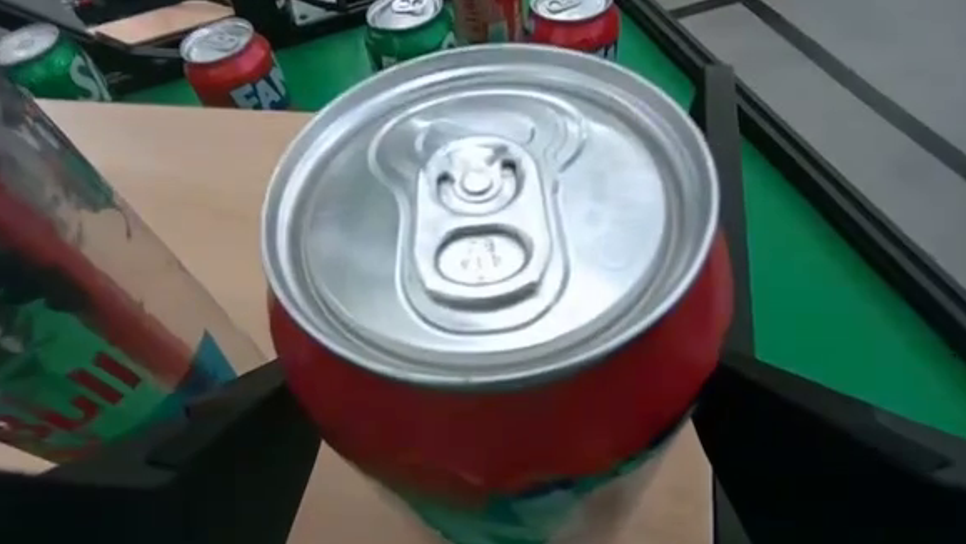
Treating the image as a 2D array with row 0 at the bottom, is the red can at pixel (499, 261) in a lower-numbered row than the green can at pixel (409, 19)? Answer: yes
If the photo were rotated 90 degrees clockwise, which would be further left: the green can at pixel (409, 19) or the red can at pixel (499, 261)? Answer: the red can
